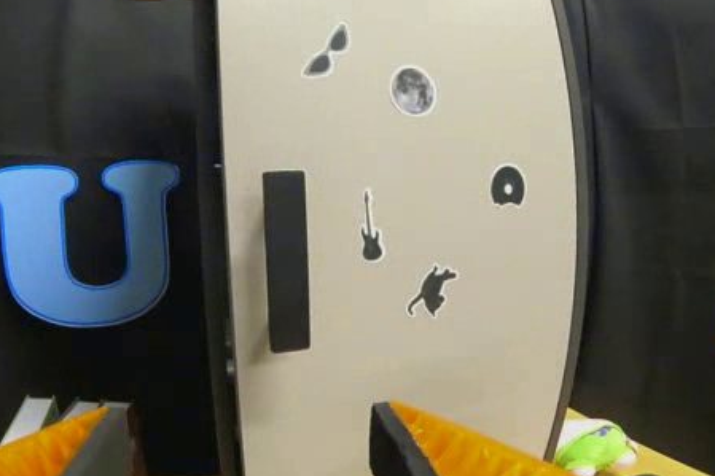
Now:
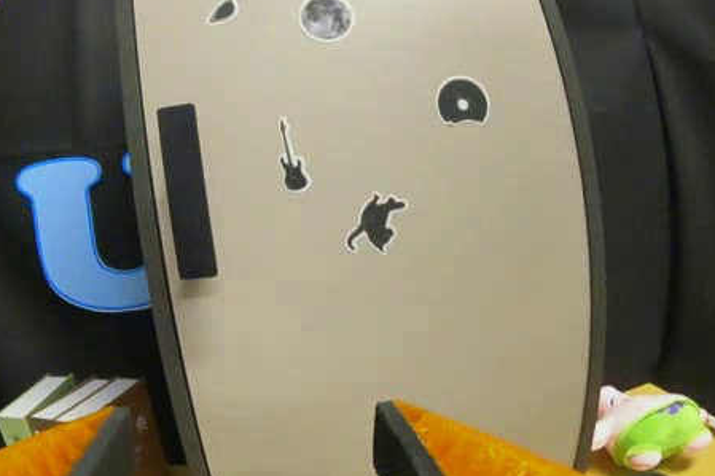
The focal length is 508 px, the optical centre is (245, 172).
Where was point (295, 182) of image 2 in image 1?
[371, 252]
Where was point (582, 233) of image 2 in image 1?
[576, 295]
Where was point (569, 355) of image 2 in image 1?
[552, 391]
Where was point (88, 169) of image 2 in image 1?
[65, 179]
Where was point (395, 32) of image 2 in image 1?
[467, 114]
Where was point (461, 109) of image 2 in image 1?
[506, 193]
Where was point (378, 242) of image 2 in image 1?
[431, 308]
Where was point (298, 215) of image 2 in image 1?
[370, 283]
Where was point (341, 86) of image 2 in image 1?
[416, 160]
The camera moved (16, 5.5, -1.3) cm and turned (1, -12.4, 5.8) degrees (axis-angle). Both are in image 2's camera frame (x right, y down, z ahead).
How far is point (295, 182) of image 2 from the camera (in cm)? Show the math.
Match in image 1: (371, 252)
Lens distortion: too large to triangulate
Depth by eye ~ 40.5 cm
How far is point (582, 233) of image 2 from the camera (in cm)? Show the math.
Match in image 1: (576, 295)
Lens distortion: too large to triangulate
Depth by eye ~ 36.7 cm
